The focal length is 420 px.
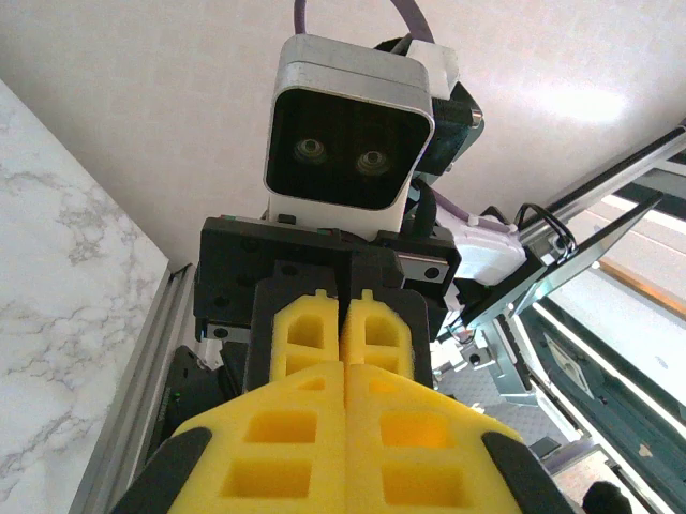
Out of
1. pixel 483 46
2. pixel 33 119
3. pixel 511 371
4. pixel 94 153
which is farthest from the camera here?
pixel 511 371

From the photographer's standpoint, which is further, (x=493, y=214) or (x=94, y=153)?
(x=94, y=153)

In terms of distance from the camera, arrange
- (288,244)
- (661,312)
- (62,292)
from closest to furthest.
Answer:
(288,244) < (62,292) < (661,312)

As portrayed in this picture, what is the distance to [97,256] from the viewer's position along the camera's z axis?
1.544 ft

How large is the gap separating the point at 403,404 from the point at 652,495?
4997 millimetres

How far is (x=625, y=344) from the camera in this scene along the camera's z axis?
3943 millimetres

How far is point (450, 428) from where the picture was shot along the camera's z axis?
0.064 metres

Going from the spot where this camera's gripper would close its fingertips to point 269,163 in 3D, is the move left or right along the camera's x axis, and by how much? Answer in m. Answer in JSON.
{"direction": "left", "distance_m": 0.021}

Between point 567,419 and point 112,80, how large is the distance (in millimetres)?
4698

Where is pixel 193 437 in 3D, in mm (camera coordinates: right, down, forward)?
(-22, 27, 61)

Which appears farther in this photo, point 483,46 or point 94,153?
point 483,46

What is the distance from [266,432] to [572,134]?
83.5 centimetres

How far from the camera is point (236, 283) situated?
0.152 meters

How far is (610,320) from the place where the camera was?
13.226 feet

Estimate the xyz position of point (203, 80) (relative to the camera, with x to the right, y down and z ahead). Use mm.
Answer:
(-196, -247, 590)

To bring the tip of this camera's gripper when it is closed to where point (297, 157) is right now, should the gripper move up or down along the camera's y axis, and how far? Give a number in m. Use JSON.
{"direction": "up", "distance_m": 0.057}

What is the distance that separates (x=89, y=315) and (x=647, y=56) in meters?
0.900

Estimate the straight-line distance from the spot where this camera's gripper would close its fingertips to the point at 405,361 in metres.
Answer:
0.034

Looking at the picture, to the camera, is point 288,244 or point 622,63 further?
point 622,63

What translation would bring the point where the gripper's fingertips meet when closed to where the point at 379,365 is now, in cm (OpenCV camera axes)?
(1.0, 0.3, 2.9)

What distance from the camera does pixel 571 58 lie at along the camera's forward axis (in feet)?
2.238

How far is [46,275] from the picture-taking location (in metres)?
0.383

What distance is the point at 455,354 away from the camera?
88.1 cm

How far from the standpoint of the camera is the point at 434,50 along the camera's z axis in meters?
0.138

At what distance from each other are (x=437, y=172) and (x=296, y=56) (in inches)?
2.36

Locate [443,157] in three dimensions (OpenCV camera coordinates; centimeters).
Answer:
(3.2, -3.1, 13.2)

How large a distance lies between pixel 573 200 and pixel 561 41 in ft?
0.904
